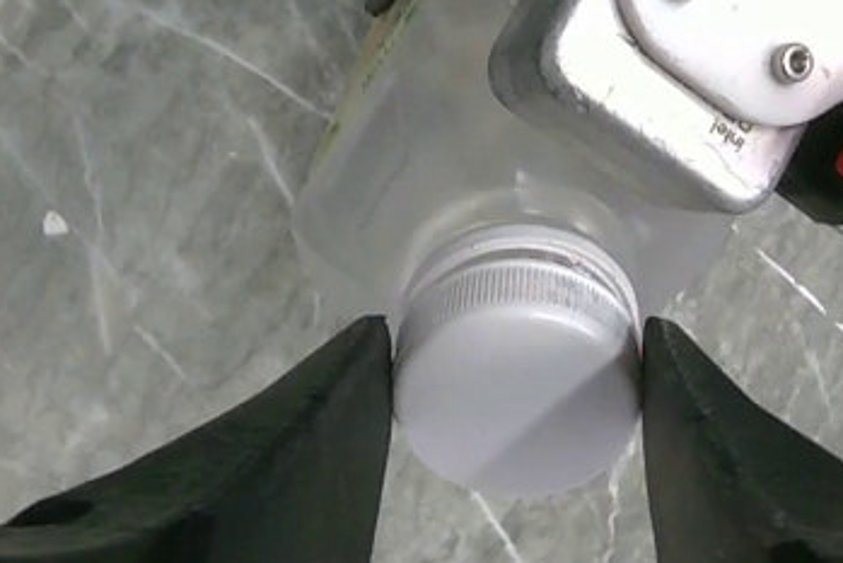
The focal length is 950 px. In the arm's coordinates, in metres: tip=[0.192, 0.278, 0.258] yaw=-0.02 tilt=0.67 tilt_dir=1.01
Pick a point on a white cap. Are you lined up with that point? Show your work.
White cap: pixel (518, 387)
Spot straight below the gripper: (513, 341)
Error right in the image ~ -0.003 m
Error up in the image ~ -0.004 m
Image right, in the arm's axes = (cos(yaw), sin(yaw)) = (cos(-0.02), sin(-0.02)) = (1.000, -0.020)
Image up, in the arm's axes = (-sin(yaw), cos(yaw)) = (0.020, 1.000)
Move = error right * image right + error up * image up = -0.003 * (1.000, -0.020) + (-0.004) * (0.020, 1.000) = (-0.003, -0.004) m
New position = tip + move = (0.192, 0.278) + (-0.003, -0.004) = (0.189, 0.274) m
Length of the move = sqrt((-0.003)**2 + (-0.004)**2) = 0.005 m
Lined up (within 0.02 m)? 0.005 < 0.02, so yes
